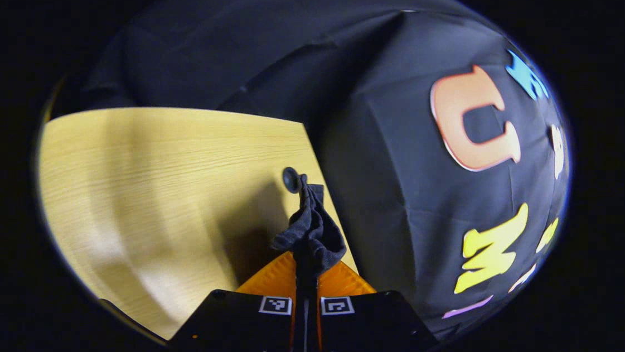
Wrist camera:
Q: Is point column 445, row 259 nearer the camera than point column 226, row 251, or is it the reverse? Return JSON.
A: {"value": "point column 226, row 251"}
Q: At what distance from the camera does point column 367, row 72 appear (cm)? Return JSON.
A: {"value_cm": 35.4}
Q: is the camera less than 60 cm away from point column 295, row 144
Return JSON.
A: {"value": true}
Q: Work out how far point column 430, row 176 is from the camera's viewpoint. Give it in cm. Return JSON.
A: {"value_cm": 34.8}
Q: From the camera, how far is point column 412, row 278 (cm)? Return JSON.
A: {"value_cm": 39.2}
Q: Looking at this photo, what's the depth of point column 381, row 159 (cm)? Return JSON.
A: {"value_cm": 39.0}
